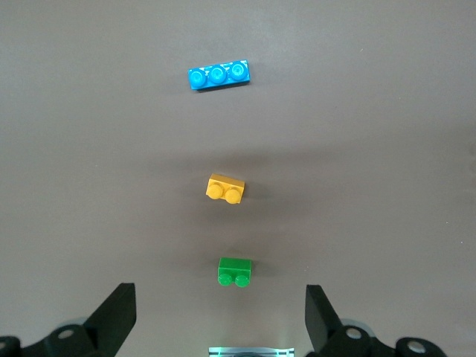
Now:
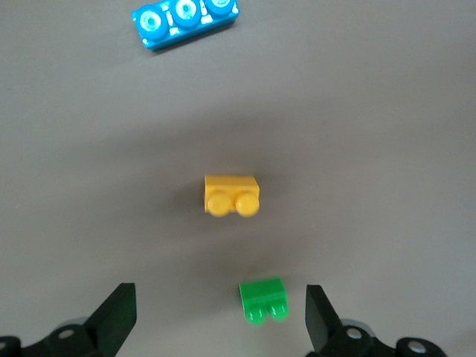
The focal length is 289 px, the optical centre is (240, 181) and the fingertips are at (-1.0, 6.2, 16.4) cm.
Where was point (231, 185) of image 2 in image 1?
[226, 182]
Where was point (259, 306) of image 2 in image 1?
[229, 273]
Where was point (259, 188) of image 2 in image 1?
[243, 188]
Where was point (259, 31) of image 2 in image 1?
[264, 90]
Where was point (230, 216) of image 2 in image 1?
[221, 202]
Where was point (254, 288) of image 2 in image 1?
[229, 261]
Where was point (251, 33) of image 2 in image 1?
[259, 90]
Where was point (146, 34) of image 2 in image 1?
[193, 83]
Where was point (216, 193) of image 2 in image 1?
[214, 184]
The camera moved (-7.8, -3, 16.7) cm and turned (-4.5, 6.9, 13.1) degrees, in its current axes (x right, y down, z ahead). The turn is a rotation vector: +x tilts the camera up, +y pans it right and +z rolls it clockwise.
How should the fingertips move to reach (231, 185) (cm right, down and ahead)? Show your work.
In image 1: (226, 182)
Lens distortion: small
Corrected for the turn = (226, 182) rotated by (4.5, -6.9, -13.1) degrees = (189, 167)
Disparity in x = 189 − 231 = -42 px
Pixels from centre = 189 − 240 = -51 px
Depth = (focal length × move right − pixels from centre × move ahead) ÷ disparity = (289 × (-7.8) − (-51) × 16.7) ÷ (-42) = (-2254.2 − (-851.7)) ÷ (-42) = -1402.5 ÷ (-42) = 33.4 cm
Right of the camera = (x − centre x) × depth ÷ focal length = (231 − 240) × 33.4 ÷ 289 = -1.0 cm
Down from the camera = (y − centre y) × depth ÷ focal length = (185 − 181) × 33.4 ÷ 289 = 0.5 cm
From the fingertips = (right, down, depth) − fingertips = (-1.0, 0.5, 33.4) − (-1.0, 6.2, 16.4) = (0.0, -5.7, 17.0) cm
Would closing now pinch that exact spot? no
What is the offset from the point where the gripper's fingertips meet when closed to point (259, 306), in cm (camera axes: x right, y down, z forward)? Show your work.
In image 1: (229, 273)
Lens distortion: small
Corrected for the turn = (229, 273) rotated by (4.5, -6.9, -13.1) degrees = (213, 253)
Disparity in y = 253 − 306 = -53 px
Pixels from centre = 253 − 181 = 72 px
Depth = (focal length × move down − pixels from centre × move ahead) ÷ disparity = (289 × (-3) − 72 × 16.7) ÷ (-53) = (-867 − 1202.4) ÷ (-53) = -2069.4 ÷ (-53) = 39.0 cm
Right of the camera ≈ 2.7 cm
Down from the camera ≈ 17.0 cm
From the fingertips = (right, down, depth) − fingertips = (2.7, 17.0, 39.0) − (-1.0, 6.2, 16.4) = (3.7, 10.8, 22.6) cm
Would closing now pinch that exact spot? no
